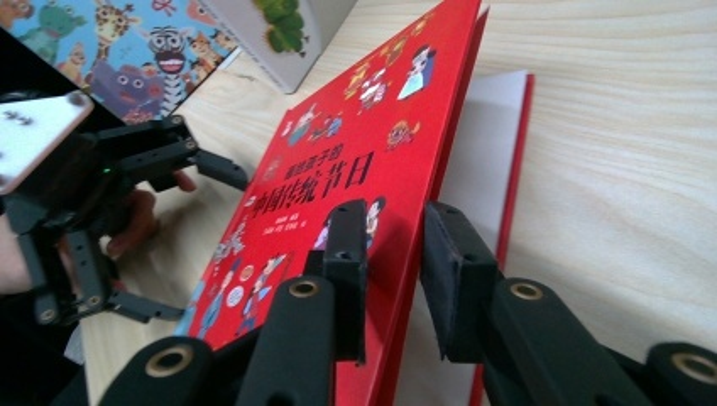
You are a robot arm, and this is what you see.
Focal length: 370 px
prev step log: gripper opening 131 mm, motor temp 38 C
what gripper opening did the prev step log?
The previous step logged a gripper opening of 131 mm.
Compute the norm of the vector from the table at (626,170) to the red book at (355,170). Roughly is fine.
11 centimetres
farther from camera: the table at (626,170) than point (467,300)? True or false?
true
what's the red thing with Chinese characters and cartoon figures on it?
A hardcover children's book
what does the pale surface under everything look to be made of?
It looks like light-colored wood or a wood-grain laminate.
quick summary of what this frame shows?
Black gripper jaws are around the raised front cover of a red Chinese children's book on a table, with another black gripper at the left and other illustrated items behind.
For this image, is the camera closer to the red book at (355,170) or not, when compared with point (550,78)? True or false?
true
